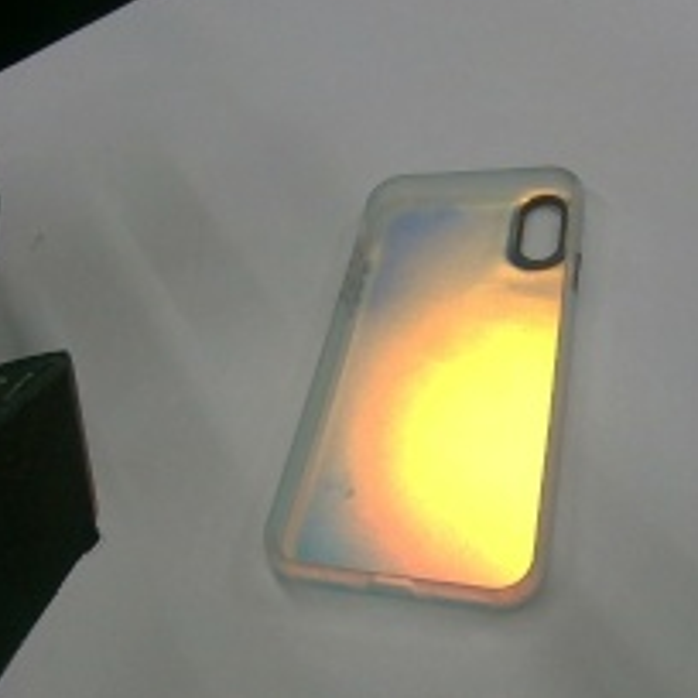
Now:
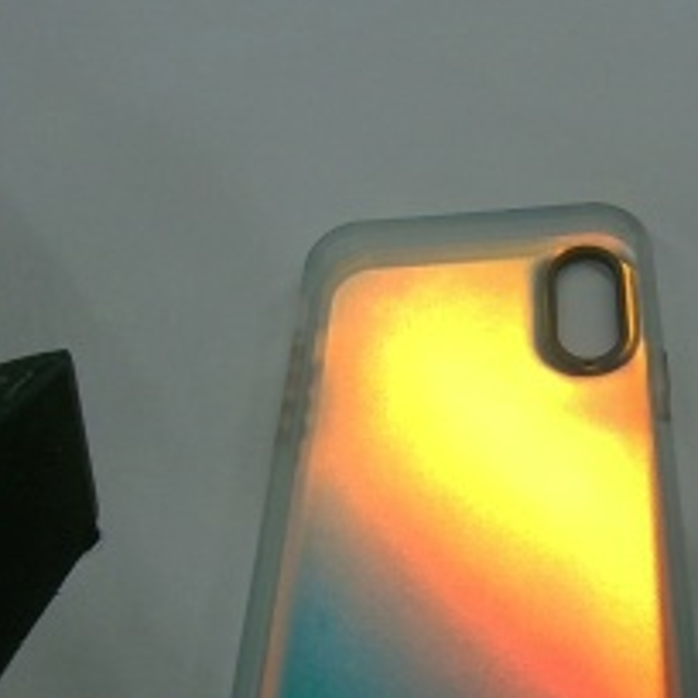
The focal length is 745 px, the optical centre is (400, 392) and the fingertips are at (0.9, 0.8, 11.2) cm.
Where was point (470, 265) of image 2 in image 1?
[472, 204]
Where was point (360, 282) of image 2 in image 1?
[402, 213]
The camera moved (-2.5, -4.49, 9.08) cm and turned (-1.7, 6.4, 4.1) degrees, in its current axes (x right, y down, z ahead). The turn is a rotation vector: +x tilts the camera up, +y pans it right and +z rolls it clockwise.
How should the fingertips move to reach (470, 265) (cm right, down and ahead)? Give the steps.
In image 1: (472, 204)
Lens distortion: small
Corrected for the turn = (472, 204) rotated by (1.7, -6.4, -4.1) degrees = (374, 179)
Disparity in x = 374 - 470 = -96 px
Pixels from centre = 374 - 400 = -26 px
Depth = (focal length * move right - pixels from centre * move ahead) / disparity = (745 * (-2.5) - (-26) * 9.08) / (-96) = (-1862.5 - (-236.08)) / (-96) = -1626.42 / (-96) = 16.9 cm
Right of the camera = (x - centre x) * depth / focal length = (470 - 400) * 16.9 / 745 = 1.6 cm
Down from the camera = (y - centre y) * depth / focal length = (265 - 392) * 16.9 / 745 = -2.9 cm
From the fingertips = (right, down, depth) - fingertips = (1.6, -2.9, 16.9) - (0.9, 0.8, 11.2) = (0.7, -3.7, 5.7) cm
Would closing now pinch that exact spot? no
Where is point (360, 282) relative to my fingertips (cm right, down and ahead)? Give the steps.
In image 1: (402, 213)
Lens distortion: small
Corrected for the turn = (402, 213) rotated by (1.7, -6.4, -4.1) degrees = (304, 191)
Disparity in y = 191 - 282 = -91 px
Pixels from centre = 191 - 392 = -201 px
Depth = (focal length * move down - pixels from centre * move ahead) / disparity = (745 * (-4.49) - (-201) * 9.08) / (-91) = (-3345.05 - (-1825.08)) / (-91) = -1519.97 / (-91) = 16.7 cm
Right of the camera = (x - centre x) * depth / focal length = (360 - 400) * 16.7 / 745 = -0.9 cm
Down from the camera = (y - centre y) * depth / focal length = (282 - 392) * 16.7 / 745 = -2.5 cm
From the fingertips = (right, down, depth) - fingertips = (-0.9, -2.5, 16.7) - (0.9, 0.8, 11.2) = (-1.8, -3.3, 5.5) cm
Would closing now pinch that exact spot? no
